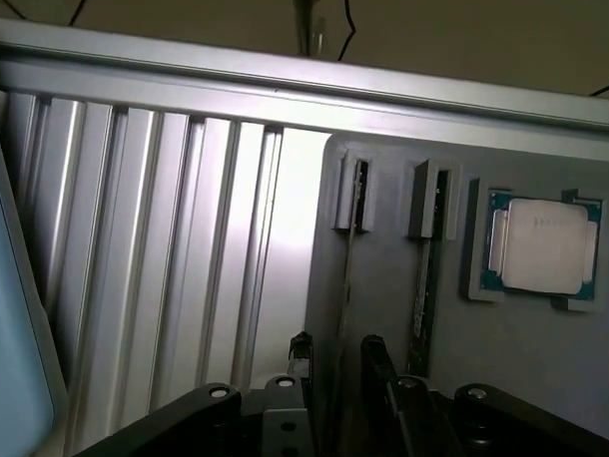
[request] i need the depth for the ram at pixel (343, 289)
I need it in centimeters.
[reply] 19 centimeters
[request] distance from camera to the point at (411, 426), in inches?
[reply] 3 inches
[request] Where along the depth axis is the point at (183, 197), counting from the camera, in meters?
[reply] 0.20 meters
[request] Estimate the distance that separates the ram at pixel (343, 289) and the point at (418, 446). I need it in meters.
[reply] 0.11 meters
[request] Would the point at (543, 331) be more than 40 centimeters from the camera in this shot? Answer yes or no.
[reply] No
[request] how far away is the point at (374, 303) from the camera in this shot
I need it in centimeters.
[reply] 19 centimeters
